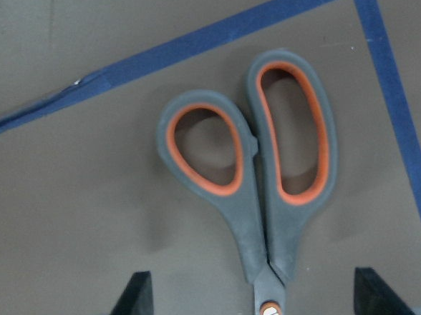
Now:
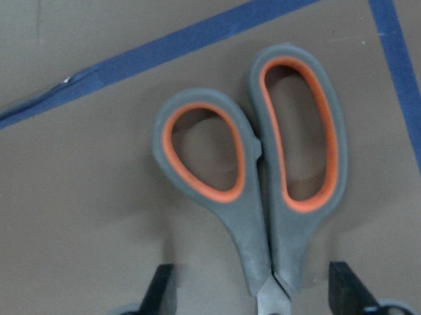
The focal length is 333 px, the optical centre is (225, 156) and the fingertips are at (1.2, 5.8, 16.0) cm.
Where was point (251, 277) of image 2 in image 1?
[248, 265]
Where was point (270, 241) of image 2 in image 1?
[265, 231]
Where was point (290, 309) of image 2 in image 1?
[284, 296]
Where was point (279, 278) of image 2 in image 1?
[274, 266]
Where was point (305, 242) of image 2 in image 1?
[298, 232]
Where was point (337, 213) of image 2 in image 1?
[328, 205]
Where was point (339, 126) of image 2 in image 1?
[330, 125]
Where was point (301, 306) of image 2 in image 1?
[294, 292]
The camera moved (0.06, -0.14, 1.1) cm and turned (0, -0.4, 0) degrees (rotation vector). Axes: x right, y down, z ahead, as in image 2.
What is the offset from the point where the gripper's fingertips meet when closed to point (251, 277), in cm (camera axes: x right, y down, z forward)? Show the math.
In image 1: (248, 265)
Lens distortion: small
Corrected for the turn = (248, 265) rotated by (0, 0.4, 0) degrees = (250, 265)
Shift in y = 265 − 277 = -12 px
Pixels from centre = 265 − 156 = 109 px
Depth = (focal length × move down − pixels from centre × move ahead) / shift = (333 × (-0.14) − 109 × 1.1) / (-12) = (-46.62 − 119.9) / (-12) = -166.52 / (-12) = 13.9 cm
Right of the camera = (x − centre x) × depth / focal length = (251 − 225) × 13.9 / 333 = 1.1 cm
Down from the camera = (y − centre y) × depth / focal length = (277 − 156) × 13.9 / 333 = 5.1 cm
Offset = (right, down, depth) − fingertips = (1.1, 5.1, 13.9) − (1.2, 5.8, 16.0) = (-0.1, -0.7, -2.1) cm
If I closed now, would that point be between the fingertips? yes
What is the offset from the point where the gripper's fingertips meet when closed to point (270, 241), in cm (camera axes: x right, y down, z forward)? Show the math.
In image 1: (265, 231)
Lens distortion: small, but the shift is too small to rely on once the turn is undone
Depth ≈ 14.3 cm
Right of the camera = (x − centre x) × depth / focal length = (270 − 225) × 14.3 / 333 = 1.9 cm
Down from the camera = (y − centre y) × depth / focal length = (241 − 156) × 14.3 / 333 = 3.7 cm
Offset = (right, down, depth) − fingertips = (1.9, 3.7, 14.3) − (1.2, 5.8, 16.0) = (0.7, -2.1, -1.7) cm
If I closed now, would that point be between the fingertips? no
